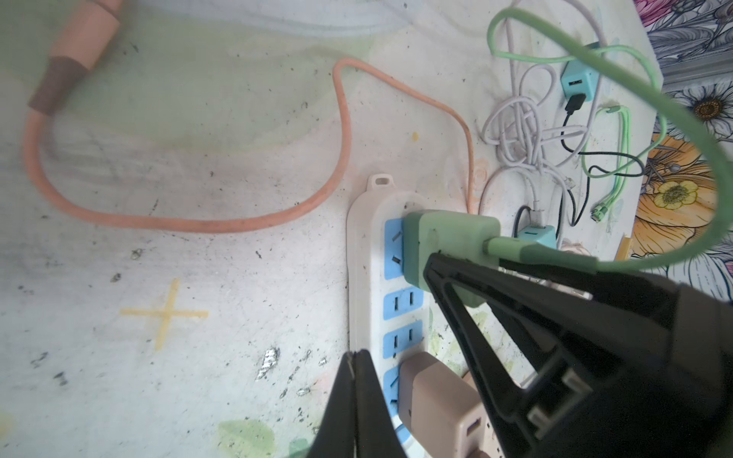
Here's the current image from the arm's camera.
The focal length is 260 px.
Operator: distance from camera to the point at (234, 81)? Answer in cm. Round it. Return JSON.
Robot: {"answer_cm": 12}
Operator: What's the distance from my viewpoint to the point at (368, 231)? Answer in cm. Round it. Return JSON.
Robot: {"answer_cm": 14}
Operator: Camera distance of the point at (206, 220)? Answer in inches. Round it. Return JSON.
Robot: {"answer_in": 5}
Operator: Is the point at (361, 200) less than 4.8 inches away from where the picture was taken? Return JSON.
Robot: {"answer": false}
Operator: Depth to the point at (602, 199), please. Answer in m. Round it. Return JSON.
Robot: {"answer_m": 0.43}
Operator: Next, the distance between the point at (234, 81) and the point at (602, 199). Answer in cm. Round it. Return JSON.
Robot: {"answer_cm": 56}
